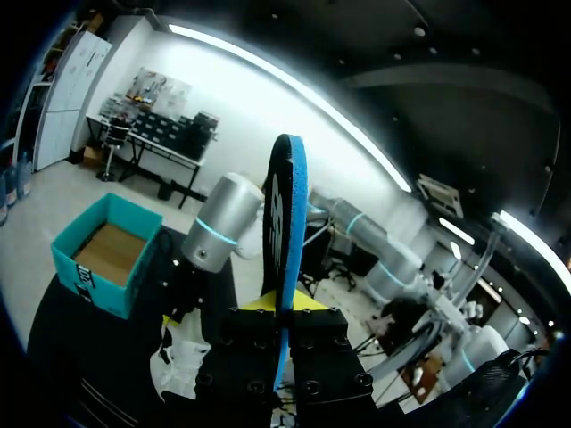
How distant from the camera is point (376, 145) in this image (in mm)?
3004

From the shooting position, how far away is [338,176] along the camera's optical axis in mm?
3623

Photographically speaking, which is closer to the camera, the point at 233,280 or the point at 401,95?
the point at 233,280

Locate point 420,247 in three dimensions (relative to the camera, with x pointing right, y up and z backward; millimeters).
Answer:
(4756, -1008, -5392)

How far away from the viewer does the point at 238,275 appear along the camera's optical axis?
6.659 ft

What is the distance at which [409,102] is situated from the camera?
212.0cm

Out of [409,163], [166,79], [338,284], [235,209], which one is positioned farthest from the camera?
[409,163]

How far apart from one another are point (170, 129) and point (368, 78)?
2.786 metres

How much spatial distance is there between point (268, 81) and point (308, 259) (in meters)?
2.809

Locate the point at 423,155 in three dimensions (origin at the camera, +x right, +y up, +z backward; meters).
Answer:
(3.056, 1.414, -3.214)

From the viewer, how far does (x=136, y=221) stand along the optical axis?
1.958 ft

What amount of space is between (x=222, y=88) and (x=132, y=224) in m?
2.735

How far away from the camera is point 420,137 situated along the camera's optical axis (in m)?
2.735

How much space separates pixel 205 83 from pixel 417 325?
3.650 meters

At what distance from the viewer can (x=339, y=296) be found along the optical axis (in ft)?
9.368

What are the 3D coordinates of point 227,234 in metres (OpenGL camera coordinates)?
(-0.105, -0.029, -0.328)

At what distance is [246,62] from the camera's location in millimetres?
2244

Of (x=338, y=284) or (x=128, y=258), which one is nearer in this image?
(x=128, y=258)

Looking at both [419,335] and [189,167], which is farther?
[189,167]

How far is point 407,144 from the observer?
10.716ft

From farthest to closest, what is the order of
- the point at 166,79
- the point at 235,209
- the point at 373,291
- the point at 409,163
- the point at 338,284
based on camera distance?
the point at 409,163, the point at 338,284, the point at 166,79, the point at 373,291, the point at 235,209

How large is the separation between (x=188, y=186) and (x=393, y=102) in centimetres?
380.8

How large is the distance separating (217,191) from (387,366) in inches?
40.40
